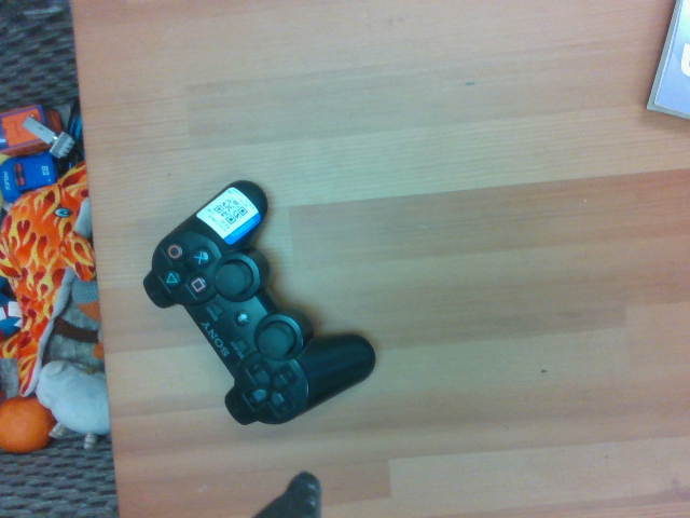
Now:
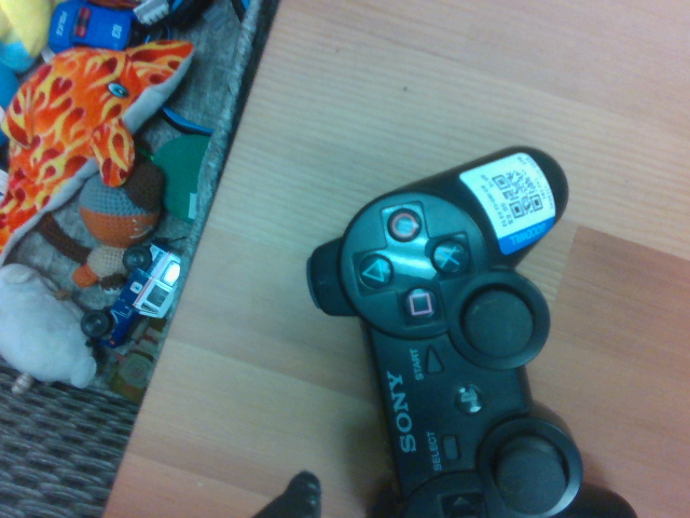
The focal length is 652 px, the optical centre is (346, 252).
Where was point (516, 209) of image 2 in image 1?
[230, 219]
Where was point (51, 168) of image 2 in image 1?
[43, 286]
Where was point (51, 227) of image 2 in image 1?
[64, 326]
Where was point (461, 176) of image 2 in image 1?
[197, 214]
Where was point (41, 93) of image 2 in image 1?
[12, 237]
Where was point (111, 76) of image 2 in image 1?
[54, 204]
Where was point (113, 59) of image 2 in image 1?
[51, 192]
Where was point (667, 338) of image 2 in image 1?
[358, 243]
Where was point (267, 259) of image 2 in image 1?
[137, 293]
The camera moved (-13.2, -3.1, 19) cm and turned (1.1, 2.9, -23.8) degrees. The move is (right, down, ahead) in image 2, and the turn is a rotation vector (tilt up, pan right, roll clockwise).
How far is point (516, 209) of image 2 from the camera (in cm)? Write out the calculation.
Same point in image 1: (230, 219)
Lens distortion: small
Without the rotation = (230, 219) rotated by (-1.1, -2.9, 23.8) degrees = (218, 180)
Shift in x = 218 - 516 = -298 px
Pixels from centre = 218 - 346 = -128 px
Depth = (focal length × move right - pixels from centre × move ahead) / shift = (652 × (-13.2) - (-128) × 19) / (-298) = (-8606.4 - (-2432)) / (-298) = -6174.4 / (-298) = 20.7 cm
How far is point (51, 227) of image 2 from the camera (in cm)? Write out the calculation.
Same point in image 1: (64, 326)
Lens distortion: small
Without the rotation = (64, 326) rotated by (-1.1, -2.9, 23.8) degrees = (16, 210)
Shift in x = 16 - 51 = -35 px
Pixels from centre = 16 - 346 = -330 px
Depth = (focal length × move right - pixels from centre × move ahead) / shift = (652 × (-13.2) - (-330) × 19) / (-35) = (-8606.4 - (-6270)) / (-35) = -2336.4 / (-35) = 66.8 cm
